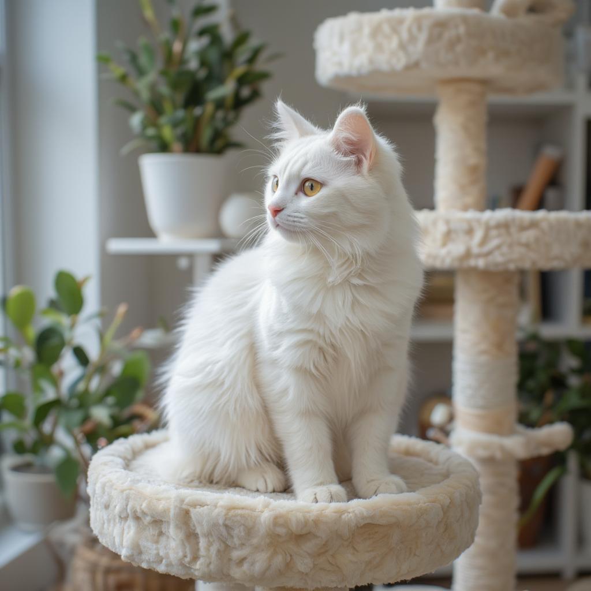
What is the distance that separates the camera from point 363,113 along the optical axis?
30.3 inches

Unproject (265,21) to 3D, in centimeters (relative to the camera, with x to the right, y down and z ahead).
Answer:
(-9, -86, 217)

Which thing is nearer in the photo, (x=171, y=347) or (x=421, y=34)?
(x=421, y=34)

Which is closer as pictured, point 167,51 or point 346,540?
point 346,540

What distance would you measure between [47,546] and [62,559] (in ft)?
0.24

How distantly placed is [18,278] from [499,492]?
134 cm

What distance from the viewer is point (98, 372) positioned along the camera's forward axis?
1599mm

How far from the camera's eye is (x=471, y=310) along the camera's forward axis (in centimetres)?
143

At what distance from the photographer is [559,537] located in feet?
7.09

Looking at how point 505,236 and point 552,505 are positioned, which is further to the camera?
point 552,505

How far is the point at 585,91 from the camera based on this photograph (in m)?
2.05

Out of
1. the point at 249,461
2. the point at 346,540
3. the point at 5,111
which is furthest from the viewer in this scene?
the point at 5,111

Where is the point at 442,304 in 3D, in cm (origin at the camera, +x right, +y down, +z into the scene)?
(47, 3, 223)

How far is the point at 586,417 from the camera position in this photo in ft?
6.33

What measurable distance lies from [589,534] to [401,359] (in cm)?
158

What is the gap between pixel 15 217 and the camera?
1.87 metres

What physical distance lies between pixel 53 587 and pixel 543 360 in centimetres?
152

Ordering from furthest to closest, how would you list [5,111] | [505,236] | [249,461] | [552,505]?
[552,505] > [5,111] > [505,236] > [249,461]

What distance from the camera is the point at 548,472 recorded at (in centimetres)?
213

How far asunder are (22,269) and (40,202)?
189 millimetres

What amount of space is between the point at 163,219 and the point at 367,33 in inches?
28.8

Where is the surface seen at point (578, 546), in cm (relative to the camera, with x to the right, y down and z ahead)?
(89, 79, 217)

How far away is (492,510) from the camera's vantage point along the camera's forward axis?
143 cm
